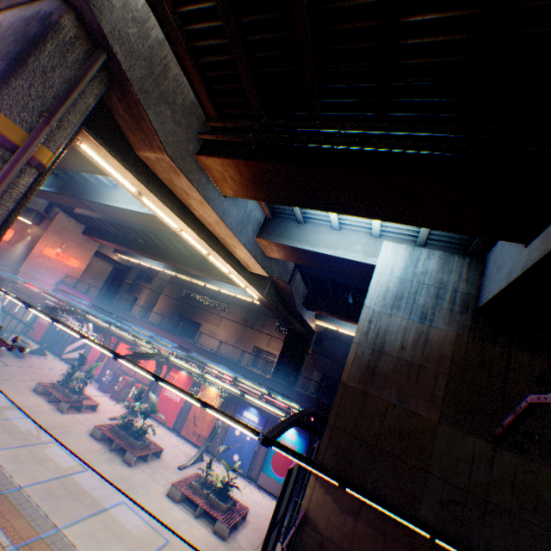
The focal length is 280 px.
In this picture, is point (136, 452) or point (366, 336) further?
point (136, 452)

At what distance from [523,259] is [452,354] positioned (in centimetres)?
399

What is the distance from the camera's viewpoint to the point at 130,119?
764cm

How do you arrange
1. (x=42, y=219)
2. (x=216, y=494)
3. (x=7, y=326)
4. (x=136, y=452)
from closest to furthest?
(x=216, y=494) → (x=136, y=452) → (x=7, y=326) → (x=42, y=219)

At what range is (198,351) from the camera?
2562 centimetres

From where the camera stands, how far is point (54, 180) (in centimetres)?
2184

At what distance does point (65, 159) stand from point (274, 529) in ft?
62.5

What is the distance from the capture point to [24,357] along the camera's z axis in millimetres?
25953

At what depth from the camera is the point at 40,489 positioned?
1198 centimetres

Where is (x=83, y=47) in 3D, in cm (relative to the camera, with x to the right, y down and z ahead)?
(-426, -504, 609)

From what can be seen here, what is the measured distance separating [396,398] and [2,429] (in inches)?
788

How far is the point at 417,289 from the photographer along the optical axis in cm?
1055

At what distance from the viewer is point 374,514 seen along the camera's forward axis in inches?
332

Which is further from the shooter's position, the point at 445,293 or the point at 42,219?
the point at 42,219

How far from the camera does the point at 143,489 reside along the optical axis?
1470cm

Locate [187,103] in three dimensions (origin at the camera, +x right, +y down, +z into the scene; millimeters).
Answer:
(-2643, -5143, 8250)

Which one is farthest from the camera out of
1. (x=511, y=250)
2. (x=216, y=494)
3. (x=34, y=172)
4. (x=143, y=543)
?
(x=216, y=494)

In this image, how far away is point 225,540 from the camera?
44.3ft

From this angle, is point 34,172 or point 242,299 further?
point 242,299

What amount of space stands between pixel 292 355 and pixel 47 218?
112 ft

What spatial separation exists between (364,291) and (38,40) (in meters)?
19.4

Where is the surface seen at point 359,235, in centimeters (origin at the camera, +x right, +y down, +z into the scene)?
(371, -177, 1218)

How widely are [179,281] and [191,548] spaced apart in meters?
47.7
